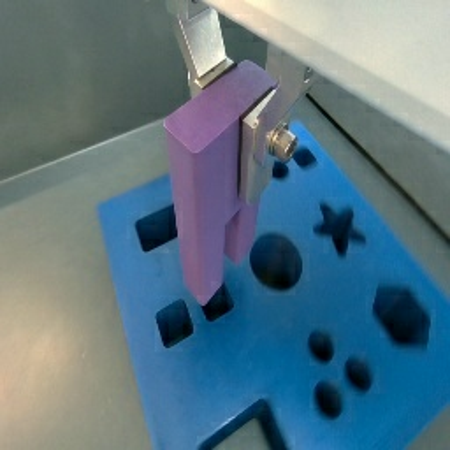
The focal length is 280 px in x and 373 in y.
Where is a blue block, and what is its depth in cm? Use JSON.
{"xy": [354, 352], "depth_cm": 19.1}
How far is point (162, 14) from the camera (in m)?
0.34
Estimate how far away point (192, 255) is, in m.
0.15
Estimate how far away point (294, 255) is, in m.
0.24
